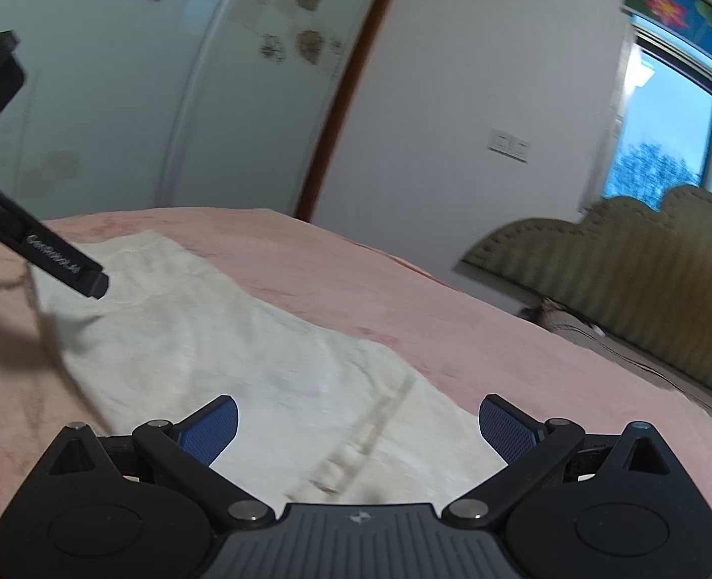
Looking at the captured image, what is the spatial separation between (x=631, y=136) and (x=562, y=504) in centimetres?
185.5

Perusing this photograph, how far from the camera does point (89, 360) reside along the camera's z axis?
200 mm

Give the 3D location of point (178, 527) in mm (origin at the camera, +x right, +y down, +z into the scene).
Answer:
(-29, 38, 47)

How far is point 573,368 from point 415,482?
0.507 metres

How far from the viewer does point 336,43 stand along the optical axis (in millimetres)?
1433

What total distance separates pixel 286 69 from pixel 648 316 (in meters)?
1.778

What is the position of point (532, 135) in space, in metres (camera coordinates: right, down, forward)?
(0.758, -0.683, 1.412)

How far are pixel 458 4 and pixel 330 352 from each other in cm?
187.9

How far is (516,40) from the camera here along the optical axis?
134.8cm

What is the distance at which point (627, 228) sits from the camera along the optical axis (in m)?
1.246

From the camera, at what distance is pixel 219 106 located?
3.505 feet

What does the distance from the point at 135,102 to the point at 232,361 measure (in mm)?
884

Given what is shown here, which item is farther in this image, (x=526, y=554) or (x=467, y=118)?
(x=467, y=118)

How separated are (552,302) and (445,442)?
135.8 centimetres

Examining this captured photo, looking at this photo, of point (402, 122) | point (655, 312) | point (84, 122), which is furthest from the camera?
point (402, 122)

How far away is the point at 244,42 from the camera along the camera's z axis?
1.004 m

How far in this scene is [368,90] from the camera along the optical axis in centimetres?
164.8

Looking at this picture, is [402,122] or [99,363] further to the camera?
[402,122]

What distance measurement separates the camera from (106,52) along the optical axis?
0.612 meters

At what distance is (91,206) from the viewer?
785 mm

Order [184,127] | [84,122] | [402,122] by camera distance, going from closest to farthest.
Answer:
[84,122] → [184,127] → [402,122]

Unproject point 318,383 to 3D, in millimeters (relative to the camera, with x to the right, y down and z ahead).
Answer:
(-30, 73, 288)
